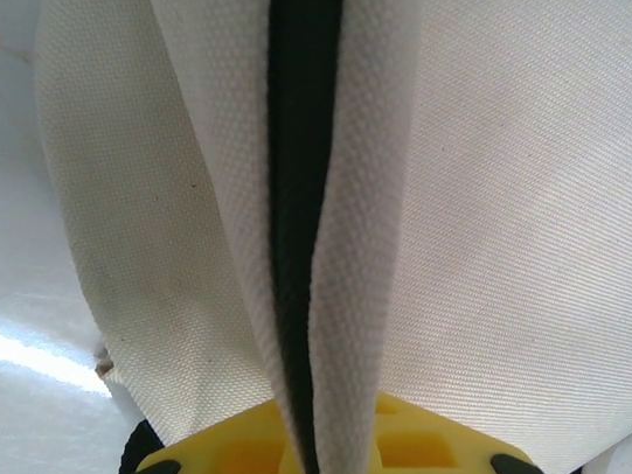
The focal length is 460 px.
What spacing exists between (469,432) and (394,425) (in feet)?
0.037

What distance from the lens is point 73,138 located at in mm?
102

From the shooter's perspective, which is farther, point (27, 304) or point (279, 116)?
point (27, 304)

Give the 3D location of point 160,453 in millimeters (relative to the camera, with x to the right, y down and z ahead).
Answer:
(-22, 31, 66)

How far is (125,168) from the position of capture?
107mm

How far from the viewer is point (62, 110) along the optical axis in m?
0.099

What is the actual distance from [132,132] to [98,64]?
15 millimetres

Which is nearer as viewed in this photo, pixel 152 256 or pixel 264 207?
pixel 264 207

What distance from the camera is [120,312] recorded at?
11.6cm

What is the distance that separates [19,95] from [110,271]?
43 mm

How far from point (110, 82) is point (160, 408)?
0.083 m

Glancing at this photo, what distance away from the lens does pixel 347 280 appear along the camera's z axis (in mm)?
56

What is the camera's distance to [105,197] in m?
0.107

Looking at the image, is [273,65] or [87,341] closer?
[273,65]

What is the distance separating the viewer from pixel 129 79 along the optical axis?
0.331ft

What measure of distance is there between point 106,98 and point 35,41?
0.016 metres

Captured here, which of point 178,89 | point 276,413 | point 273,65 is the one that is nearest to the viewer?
point 273,65

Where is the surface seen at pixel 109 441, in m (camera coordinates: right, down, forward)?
(-0.059, 0.058, 0.131)

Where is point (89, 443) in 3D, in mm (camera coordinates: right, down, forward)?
(-63, 58, 128)

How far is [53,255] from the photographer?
4.29 inches

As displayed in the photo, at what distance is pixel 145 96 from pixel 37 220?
37mm

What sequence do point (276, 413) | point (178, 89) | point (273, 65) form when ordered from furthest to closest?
point (178, 89)
point (276, 413)
point (273, 65)

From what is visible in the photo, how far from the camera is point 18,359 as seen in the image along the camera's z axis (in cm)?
11.3
